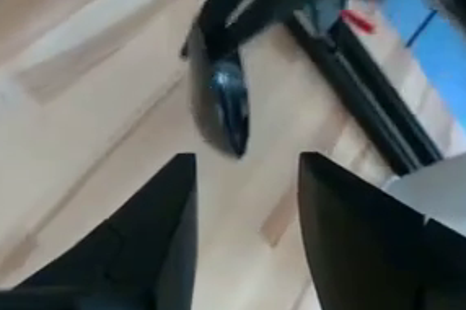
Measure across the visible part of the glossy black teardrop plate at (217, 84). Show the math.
True size ≈ 2.2 cm
Edge pixels: (192, 95), (247, 90)
Size in pixels = sqrt((247 - 192)^2 + (95 - 90)^2) = 55 px
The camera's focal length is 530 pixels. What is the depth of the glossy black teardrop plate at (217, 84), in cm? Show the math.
Distance = focal length * true size / size in pixels = 530 * 2.2 / 55 = 21.2 cm
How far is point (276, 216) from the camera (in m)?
0.480
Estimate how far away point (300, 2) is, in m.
0.192
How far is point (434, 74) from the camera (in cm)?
252.3
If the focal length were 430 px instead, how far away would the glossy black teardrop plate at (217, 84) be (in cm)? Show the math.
Distance = focal length * true size / size in pixels = 430 * 2.2 / 55 = 17.2 cm
